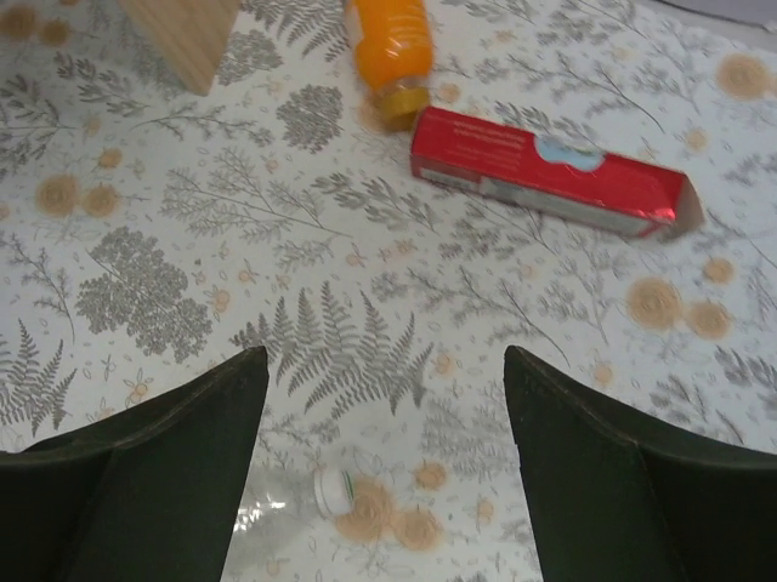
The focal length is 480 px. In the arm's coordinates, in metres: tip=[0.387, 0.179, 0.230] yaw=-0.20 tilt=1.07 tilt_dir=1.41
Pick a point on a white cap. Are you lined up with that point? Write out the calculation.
White cap: at (333, 484)
Going straight down, the gripper lands at: (410, 378)
Error right in the image ≈ -0.049 m
Error up in the image ≈ -0.070 m
Image right, in the arm's axes = (cos(yaw), sin(yaw)) = (cos(-0.20), sin(-0.20)) = (0.980, -0.199)
Image up, in the arm's axes = (-sin(yaw), cos(yaw)) = (0.199, 0.980)
Move = error right × image right + error up × image up = -0.049 × (0.980, -0.199) + (-0.070) × (0.199, 0.980) = (-0.062, -0.059) m
New position = tip + move = (0.387, 0.179) + (-0.062, -0.059) = (0.325, 0.120) m
Length of the move = √((-0.062)² + (-0.059)²) = 0.086 m
Lined up (within 0.02 m)? 0.086 ≥ 0.02, so no
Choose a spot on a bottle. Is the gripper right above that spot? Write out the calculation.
Bottle: at (390, 36)
Going straight down, the gripper lands at: (410, 378)
Error right in the image ≈ -0.010 m
Error up in the image ≈ 0.243 m
Image right, in the arm's axes = (cos(yaw), sin(yaw)) = (cos(-0.20), sin(-0.20)) = (0.980, -0.199)
Image up, in the arm's axes = (-sin(yaw), cos(yaw)) = (0.199, 0.980)
Move = error right × image right + error up × image up = -0.010 × (0.980, -0.199) + 0.243 × (0.199, 0.980) = (0.039, 0.240) m
New position = tip + move = (0.387, 0.179) + (0.039, 0.240) = (0.426, 0.419) m
Length of the move = √(0.039² + 0.240²) = 0.243 m
Lined up (within 0.02 m)? 0.243 ≥ 0.02, so no
